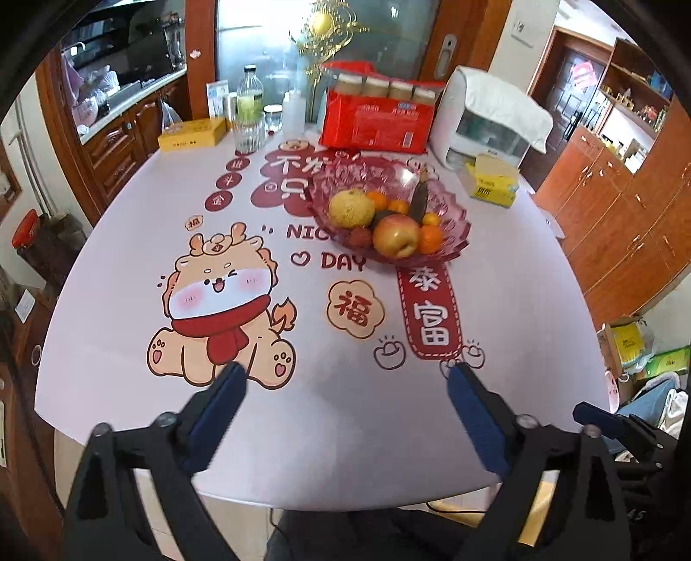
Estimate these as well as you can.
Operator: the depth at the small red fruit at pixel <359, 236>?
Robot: It's about 36.5 centimetres away.
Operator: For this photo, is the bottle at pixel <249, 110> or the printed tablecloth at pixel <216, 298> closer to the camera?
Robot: The printed tablecloth is the nearer one.
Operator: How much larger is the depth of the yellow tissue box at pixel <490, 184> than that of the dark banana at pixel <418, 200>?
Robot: 10.8 centimetres farther.
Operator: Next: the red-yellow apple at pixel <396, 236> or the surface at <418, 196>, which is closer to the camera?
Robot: The nearer one is the red-yellow apple at pixel <396, 236>.
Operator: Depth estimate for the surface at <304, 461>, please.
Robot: 25.4 centimetres or so.
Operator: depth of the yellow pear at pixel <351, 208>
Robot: Depth: 35.4 centimetres.
